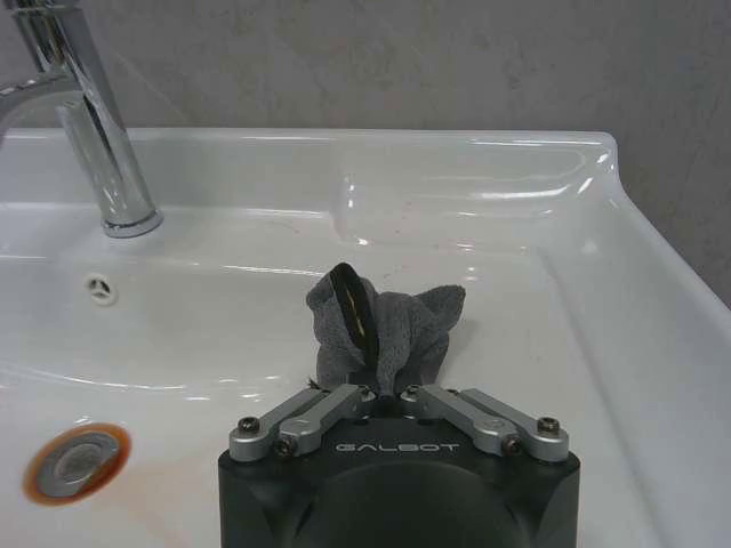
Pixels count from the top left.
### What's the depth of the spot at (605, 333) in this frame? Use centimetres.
24.3 centimetres.

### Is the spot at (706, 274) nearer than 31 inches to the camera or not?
Yes.

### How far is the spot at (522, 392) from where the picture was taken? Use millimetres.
226 millimetres.

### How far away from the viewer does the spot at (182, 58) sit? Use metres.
0.379 metres.

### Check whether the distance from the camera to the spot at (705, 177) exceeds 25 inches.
No.

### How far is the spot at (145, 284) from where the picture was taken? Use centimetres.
35.5 centimetres.

